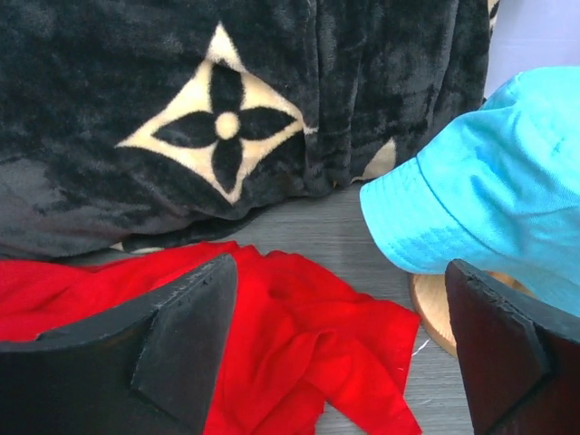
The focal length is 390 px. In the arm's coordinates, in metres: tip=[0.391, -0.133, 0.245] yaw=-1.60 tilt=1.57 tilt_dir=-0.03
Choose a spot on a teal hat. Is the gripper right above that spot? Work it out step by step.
Teal hat: at (565, 189)
Where the gripper would land: (335, 414)
Error right in the picture ≈ 0.110 m
Error up in the picture ≈ 0.051 m
Picture right, in the arm's axes = (cos(yaw), sin(yaw)) = (cos(-1.60), sin(-1.60)) = (-0.029, -1.000)
Picture up, in the arm's axes = (-sin(yaw), cos(yaw)) = (1.000, -0.029)
Move = error right · picture right + error up · picture up = 0.110 · (-0.029, -1.000) + 0.051 · (1.000, -0.029) = (0.048, -0.111) m
New position = tip + move = (0.391, -0.133) + (0.048, -0.111) = (0.439, -0.244) m
Distance to move = √(0.048² + (-0.111)²) = 0.121 m
Lined up (within 0.02 m)? 0.121 ≥ 0.02, so no
